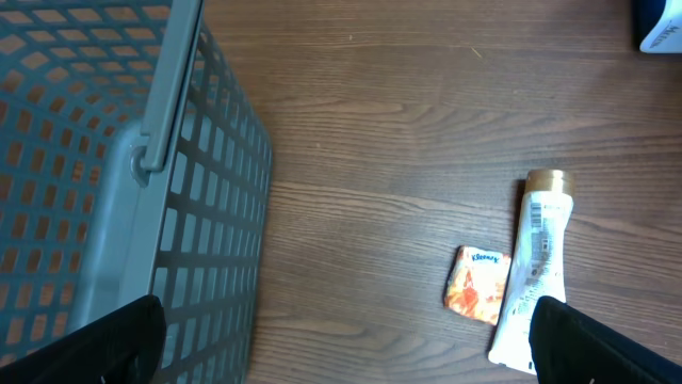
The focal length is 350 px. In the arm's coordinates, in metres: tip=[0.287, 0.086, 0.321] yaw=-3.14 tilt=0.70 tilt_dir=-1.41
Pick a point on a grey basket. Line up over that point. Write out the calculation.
Grey basket: pixel (150, 244)
Where the gripper would land: (379, 286)
Error right in the image: about -0.111 m
Error up in the image: about 0.025 m
Image right, in the arm's axes = (cos(yaw), sin(yaw)) = (cos(-3.14), sin(-3.14)) = (-1.000, -0.002)
Image up, in the arm's axes = (-sin(yaw), cos(yaw)) = (0.002, -1.000)
Move = error right * image right + error up * image up = -0.111 * (-1.000, -0.002) + 0.025 * (0.002, -1.000) = (0.111, -0.025) m
New position = tip + move = (0.287, 0.086) + (0.111, -0.025) = (0.398, 0.061) m
Distance to move = sqrt(0.111^2 + (-0.025)^2) = 0.114 m
Lined up before the move (within 0.02 m)? 0.114 >= 0.02, so no
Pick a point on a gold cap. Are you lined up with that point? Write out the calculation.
Gold cap: pixel (552, 180)
Where the gripper would land: (379, 286)
Error right in the image: about 0.183 m
Error up in the image: about 0.109 m
Image right, in the arm's axes = (cos(yaw), sin(yaw)) = (cos(-3.14), sin(-3.14)) = (-1.000, -0.002)
Image up, in the arm's axes = (-sin(yaw), cos(yaw)) = (0.002, -1.000)
Move = error right * image right + error up * image up = 0.183 * (-1.000, -0.002) + 0.109 * (0.002, -1.000) = (-0.183, -0.109) m
New position = tip + move = (0.287, 0.086) + (-0.183, -0.109) = (0.104, -0.023) m
Distance to move = sqrt((-0.183)^2 + (-0.109)^2) = 0.213 m
Lined up (within 0.02 m)? 0.213 >= 0.02, so no
